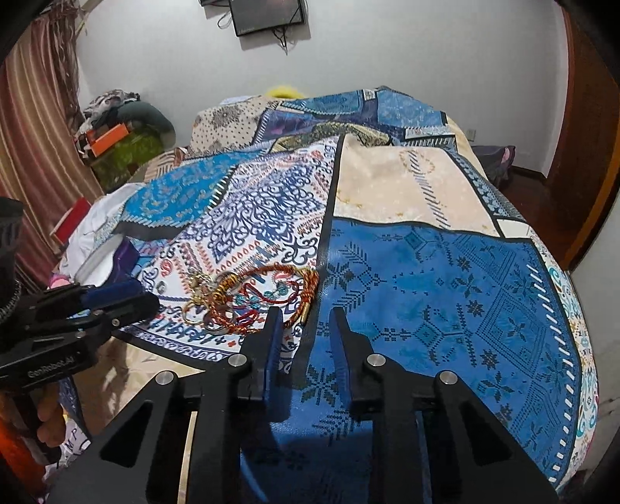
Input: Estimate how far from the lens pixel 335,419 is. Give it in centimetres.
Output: ~7.9 centimetres.
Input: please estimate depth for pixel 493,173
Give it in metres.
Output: ~1.027 metres.
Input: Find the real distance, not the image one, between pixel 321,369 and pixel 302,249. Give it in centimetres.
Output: ~9.1 centimetres.
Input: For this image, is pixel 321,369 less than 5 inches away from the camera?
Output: Yes.
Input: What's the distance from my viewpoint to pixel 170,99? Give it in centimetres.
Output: ~125.5 centimetres.
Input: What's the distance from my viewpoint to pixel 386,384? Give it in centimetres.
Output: ~6.3 centimetres.
